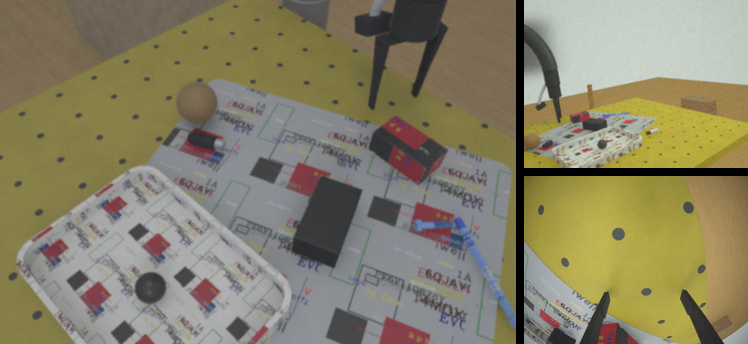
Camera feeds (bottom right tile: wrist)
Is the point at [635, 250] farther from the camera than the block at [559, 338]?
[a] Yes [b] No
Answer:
[b] No
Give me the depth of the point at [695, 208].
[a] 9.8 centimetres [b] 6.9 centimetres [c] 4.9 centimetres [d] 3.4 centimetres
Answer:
[b] 6.9 centimetres
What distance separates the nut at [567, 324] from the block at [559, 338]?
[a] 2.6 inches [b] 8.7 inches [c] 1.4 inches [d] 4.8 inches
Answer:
[a] 2.6 inches
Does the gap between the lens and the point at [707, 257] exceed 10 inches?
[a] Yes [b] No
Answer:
[a] Yes
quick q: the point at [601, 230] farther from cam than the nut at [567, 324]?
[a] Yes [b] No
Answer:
[b] No
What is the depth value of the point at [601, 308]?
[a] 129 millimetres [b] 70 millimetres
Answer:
[b] 70 millimetres
